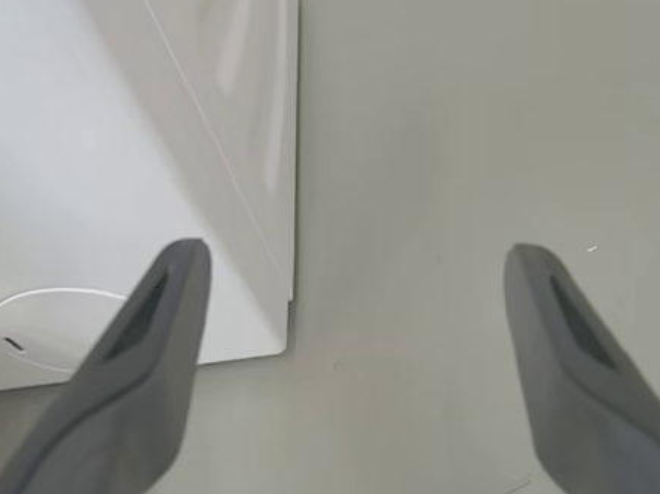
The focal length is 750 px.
| 3D distance between the spot at pixel (484, 118) and the spot at pixel (428, 114) | 1.7 in |
| 3D distance between the spot at pixel (457, 100) and the spot at pixel (422, 3) | 4.9 in |
| 3D distance between the spot at pixel (536, 147) and the spot at pixel (194, 162) | 11.0 in |
| camera-to-spot at pixel (194, 162) distance | 13.7 in |
| the spot at pixel (536, 147) depth | 20.8 in |
| farther from camera (the spot at pixel (484, 118) vs the spot at pixel (422, 3)) | the spot at pixel (422, 3) |
| less depth (the spot at pixel (383, 431) vs the spot at pixel (428, 114)) | the spot at pixel (383, 431) |
